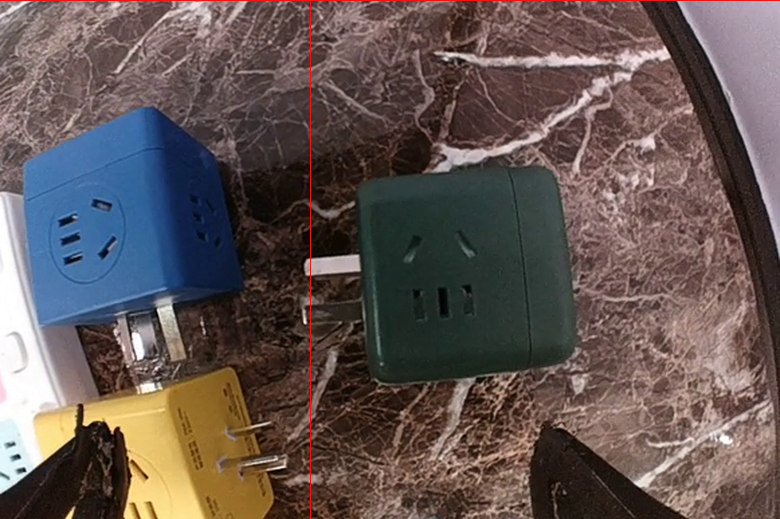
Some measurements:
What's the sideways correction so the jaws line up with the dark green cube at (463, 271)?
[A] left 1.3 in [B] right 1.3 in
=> B
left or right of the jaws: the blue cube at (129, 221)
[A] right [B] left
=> B
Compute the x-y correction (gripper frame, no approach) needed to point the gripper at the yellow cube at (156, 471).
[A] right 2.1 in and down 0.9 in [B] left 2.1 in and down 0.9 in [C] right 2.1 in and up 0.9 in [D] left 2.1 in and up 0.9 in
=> B
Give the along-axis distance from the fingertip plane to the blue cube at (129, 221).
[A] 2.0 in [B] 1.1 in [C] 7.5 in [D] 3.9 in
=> A
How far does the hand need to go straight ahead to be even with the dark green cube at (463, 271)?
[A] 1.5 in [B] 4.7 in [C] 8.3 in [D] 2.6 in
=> A
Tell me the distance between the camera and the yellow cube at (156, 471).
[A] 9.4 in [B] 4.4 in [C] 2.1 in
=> B
